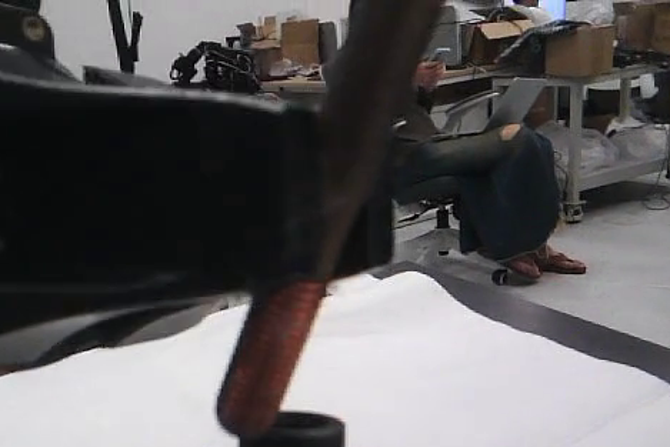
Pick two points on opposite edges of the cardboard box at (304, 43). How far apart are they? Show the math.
True span ≈ 25.0 cm
Opposite edges: (282, 43), (317, 43)
Apparent span = 317 - 282 = 35 px
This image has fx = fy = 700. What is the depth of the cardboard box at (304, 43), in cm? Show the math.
Distance from the camera = focal length * true span / apparent span = 700 * 25.0 / 35 = 500.0 cm
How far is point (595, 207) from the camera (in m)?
3.687
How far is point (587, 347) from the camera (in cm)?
60.9
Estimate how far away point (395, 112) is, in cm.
9.1
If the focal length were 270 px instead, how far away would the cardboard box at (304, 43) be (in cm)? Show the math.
Distance from the camera = focal length * true span / apparent span = 270 * 25.0 / 35 = 192.9 cm
